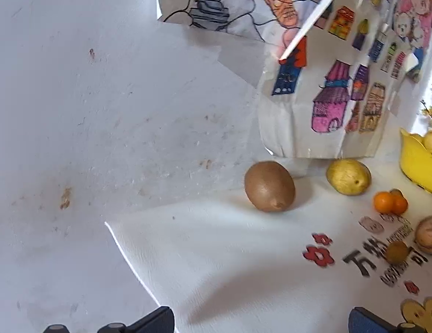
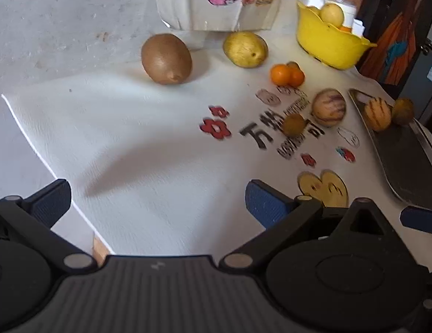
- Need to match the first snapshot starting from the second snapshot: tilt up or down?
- up
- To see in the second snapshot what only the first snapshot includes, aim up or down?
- up
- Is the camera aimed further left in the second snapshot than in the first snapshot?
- no
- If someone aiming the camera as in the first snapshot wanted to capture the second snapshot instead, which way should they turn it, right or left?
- right
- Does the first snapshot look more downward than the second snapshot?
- no
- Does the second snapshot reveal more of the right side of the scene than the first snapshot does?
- yes
